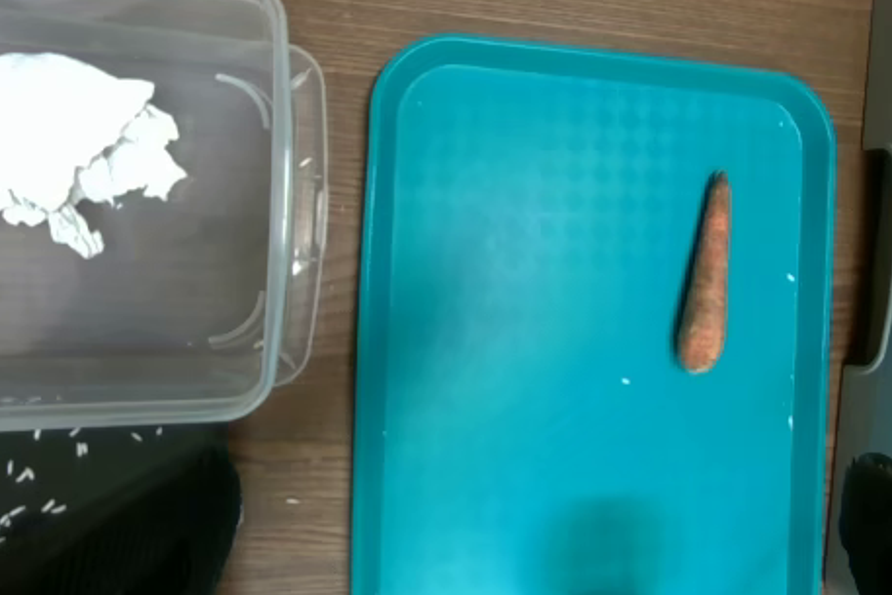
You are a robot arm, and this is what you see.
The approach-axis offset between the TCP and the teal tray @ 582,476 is 9 in.
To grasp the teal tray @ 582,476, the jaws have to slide right.
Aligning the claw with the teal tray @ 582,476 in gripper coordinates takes 1 in right and 9 in down.
